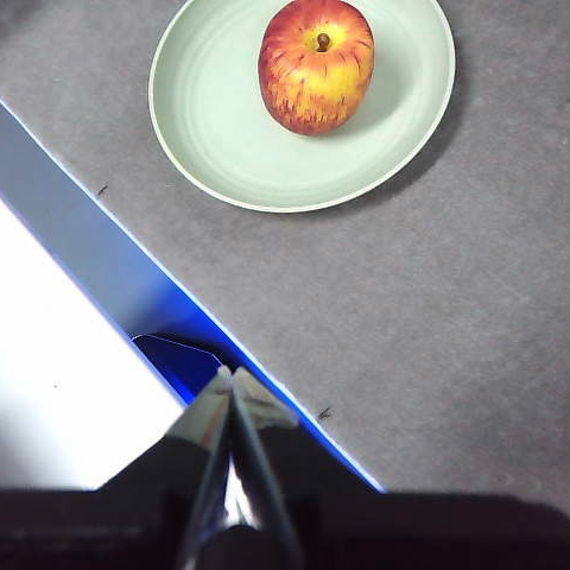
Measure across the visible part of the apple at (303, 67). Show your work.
Actual size: about 6.5 cm
Edge pixels: (259, 67), (372, 67)
Size in pixels = 372 - 259 = 113 px
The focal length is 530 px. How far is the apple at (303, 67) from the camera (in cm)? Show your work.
Depth = focal length * actual size / size in pixels = 530 * 6.5 / 113 = 30.5 cm
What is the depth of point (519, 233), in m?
0.320
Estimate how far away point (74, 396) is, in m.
0.357
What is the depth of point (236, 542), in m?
0.071
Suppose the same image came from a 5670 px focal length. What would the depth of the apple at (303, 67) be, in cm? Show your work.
Depth = focal length * actual size / size in pixels = 5670 * 6.5 / 113 = 326.2 cm
